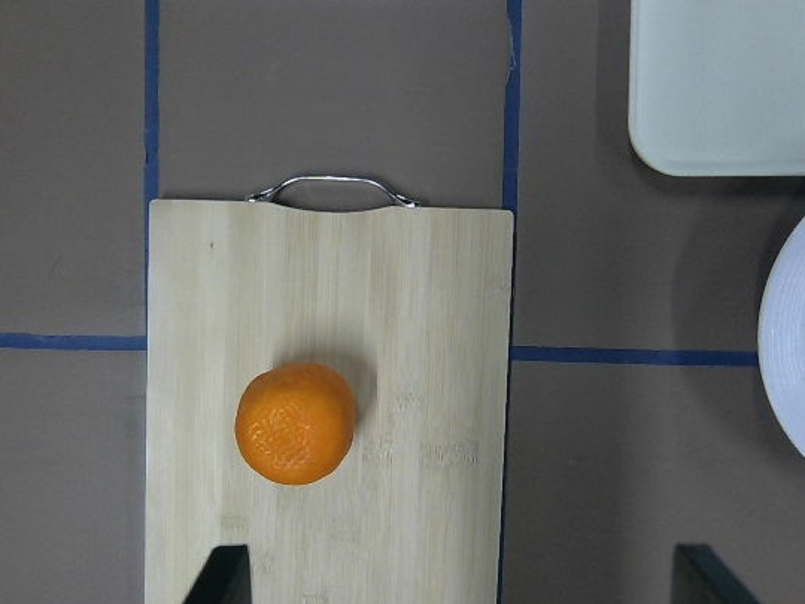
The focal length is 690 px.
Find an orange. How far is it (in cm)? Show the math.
Location: (297, 407)
Endpoints: (295, 363), (295, 483)
Apparent size = 483 - 363 = 120 px
Real size: about 7.1 cm
Depth = focal length * real size / apparent size = 690 * 7.1 / 120 = 40.8 cm
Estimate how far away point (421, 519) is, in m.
0.464
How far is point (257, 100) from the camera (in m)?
0.461
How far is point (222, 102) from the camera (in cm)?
46.3
